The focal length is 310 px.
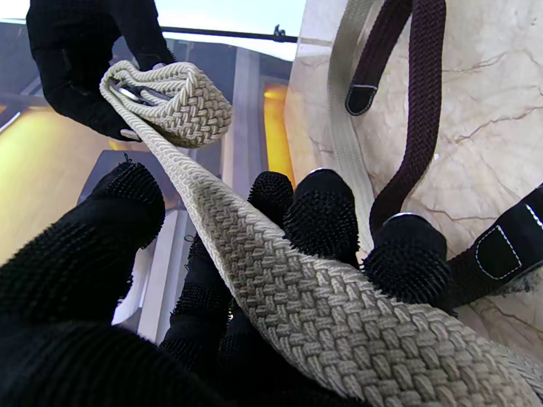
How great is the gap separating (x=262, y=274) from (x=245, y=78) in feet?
3.04

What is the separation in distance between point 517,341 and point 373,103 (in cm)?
27.3

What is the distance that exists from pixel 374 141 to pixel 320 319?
1.084 ft

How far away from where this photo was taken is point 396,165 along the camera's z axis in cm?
32.5

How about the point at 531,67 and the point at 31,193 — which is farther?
the point at 31,193

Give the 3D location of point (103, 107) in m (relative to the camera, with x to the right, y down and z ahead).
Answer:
(-0.110, -0.063, 0.198)

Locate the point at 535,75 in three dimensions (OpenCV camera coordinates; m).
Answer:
(0.152, -0.074, 0.188)

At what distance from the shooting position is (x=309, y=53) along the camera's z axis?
2.219 ft

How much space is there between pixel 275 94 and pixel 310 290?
90.1cm

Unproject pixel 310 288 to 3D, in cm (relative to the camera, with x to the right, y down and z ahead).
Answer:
(0.9, 2.1, 7.5)

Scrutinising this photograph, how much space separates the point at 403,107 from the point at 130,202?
12.12 inches

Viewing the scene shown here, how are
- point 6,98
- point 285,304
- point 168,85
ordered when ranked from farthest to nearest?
1. point 6,98
2. point 168,85
3. point 285,304

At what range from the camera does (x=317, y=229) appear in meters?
0.08

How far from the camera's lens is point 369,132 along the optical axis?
1.258ft

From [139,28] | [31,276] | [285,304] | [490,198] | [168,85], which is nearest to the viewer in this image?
[31,276]

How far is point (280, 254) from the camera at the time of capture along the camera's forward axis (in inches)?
3.23

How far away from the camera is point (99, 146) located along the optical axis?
63.2cm

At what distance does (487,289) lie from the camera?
0.20 m

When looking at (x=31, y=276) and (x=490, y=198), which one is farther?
(x=490, y=198)

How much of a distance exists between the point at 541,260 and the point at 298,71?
2.257ft

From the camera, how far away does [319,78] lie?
0.59 m

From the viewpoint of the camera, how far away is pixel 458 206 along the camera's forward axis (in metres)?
0.24
